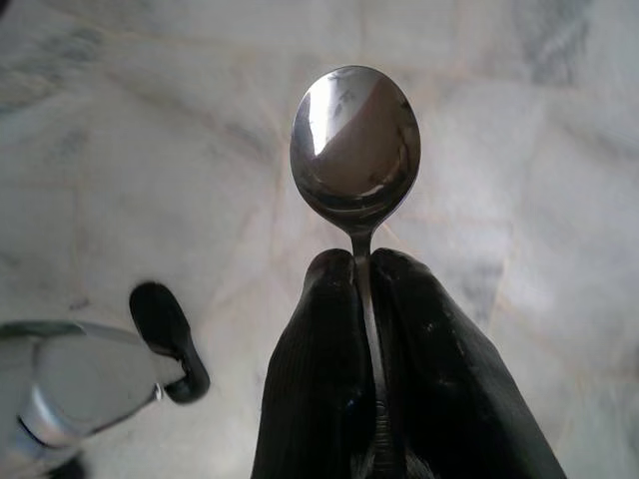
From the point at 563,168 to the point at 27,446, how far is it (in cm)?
76.7

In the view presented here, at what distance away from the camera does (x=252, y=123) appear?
0.66 m

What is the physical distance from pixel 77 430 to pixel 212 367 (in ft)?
1.22

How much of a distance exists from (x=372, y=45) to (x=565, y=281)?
0.51 metres

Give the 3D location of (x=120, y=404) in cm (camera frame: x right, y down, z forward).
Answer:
(-16.7, 14.2, 33.6)

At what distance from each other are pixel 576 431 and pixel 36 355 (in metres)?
0.77

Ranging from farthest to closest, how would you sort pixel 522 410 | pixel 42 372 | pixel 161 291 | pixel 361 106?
pixel 161 291, pixel 42 372, pixel 361 106, pixel 522 410

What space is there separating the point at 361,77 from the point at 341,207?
36 millimetres

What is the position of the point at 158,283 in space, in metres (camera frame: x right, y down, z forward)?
(-0.263, 0.080, 0.654)

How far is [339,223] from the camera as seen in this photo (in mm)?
117

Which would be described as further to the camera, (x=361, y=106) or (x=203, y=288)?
(x=203, y=288)

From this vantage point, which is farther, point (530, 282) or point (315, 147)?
point (530, 282)

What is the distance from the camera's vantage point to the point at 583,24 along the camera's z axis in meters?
0.68

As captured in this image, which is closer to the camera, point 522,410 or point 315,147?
point 522,410

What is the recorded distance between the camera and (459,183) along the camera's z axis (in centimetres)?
66.4

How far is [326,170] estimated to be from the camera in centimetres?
11.2

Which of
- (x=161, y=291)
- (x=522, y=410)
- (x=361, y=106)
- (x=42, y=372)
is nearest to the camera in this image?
(x=522, y=410)

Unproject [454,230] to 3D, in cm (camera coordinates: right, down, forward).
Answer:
(22.2, -0.8, 66.3)

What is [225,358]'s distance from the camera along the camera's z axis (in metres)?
0.66

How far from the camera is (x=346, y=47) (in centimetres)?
66.8

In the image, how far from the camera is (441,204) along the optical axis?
663 millimetres

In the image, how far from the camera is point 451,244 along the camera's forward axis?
662 millimetres

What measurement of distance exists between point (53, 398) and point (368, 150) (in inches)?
11.63
